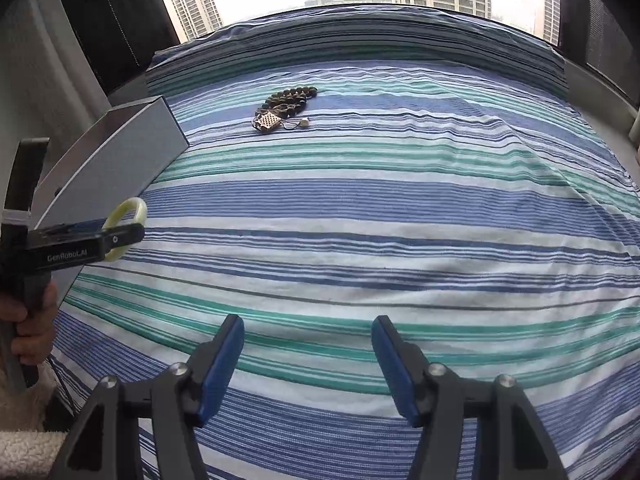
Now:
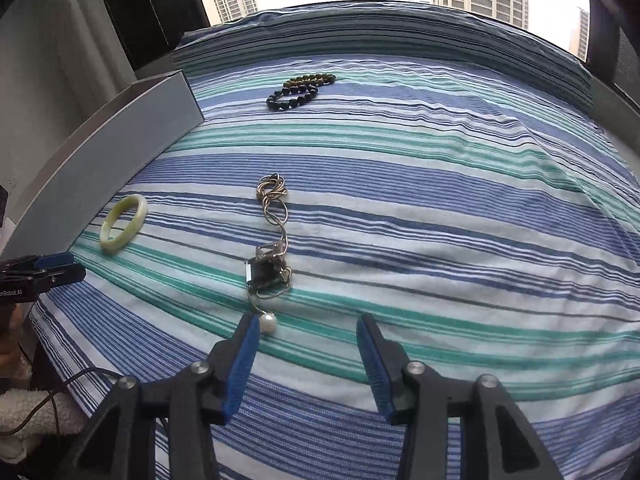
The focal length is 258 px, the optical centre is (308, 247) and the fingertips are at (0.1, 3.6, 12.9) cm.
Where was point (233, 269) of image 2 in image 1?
[251, 305]
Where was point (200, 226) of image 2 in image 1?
[208, 262]
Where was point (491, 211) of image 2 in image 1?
[487, 219]
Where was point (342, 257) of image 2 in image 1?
[358, 282]
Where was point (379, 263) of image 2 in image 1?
[394, 284]
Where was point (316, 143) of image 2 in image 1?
[311, 165]
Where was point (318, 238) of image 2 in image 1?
[333, 266]
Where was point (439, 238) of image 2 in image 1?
[445, 253]
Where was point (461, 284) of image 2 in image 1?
[469, 293]
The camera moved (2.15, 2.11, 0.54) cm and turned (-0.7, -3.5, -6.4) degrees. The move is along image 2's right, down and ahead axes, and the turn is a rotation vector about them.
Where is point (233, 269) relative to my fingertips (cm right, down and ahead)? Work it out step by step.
Match in image 1: (251, 305)
Lens distortion: small
With the camera's turn undone = (251, 305) rotated by (0.7, 3.5, 6.4) degrees = (262, 295)
Shift in x = 262 − 233 = 29 px
Pixels from centre = 262 − 308 = -46 px
Depth = (focal length × move right − pixels from centre × move ahead) ÷ shift = (258 × 2.15 − (-46) × 0.54) ÷ 29 = (554.7 − (-24.84)) ÷ 29 = 579.54 ÷ 29 = 20.0 cm
Right of the camera ≈ -6.0 cm
Down from the camera ≈ 1.8 cm
Offset = (right, down, depth) − fingertips = (-6.0, 1.8, 20.0) − (0.1, 3.6, 12.9) = (-6.1, -1.8, 7.1) cm
Is that point where the fingertips would close? no
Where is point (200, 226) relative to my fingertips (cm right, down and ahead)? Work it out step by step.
Match in image 1: (208, 262)
Lens distortion: too large to triangulate
Estimated depth ≈ 22.1 cm
Right of the camera ≈ -10.0 cm
Down from the camera ≈ -2.0 cm
Offset = (right, down, depth) − fingertips = (-10.0, -2.0, 22.1) − (0.1, 3.6, 12.9) = (-10.1, -5.6, 9.2) cm
Is that point where the fingertips would close? no
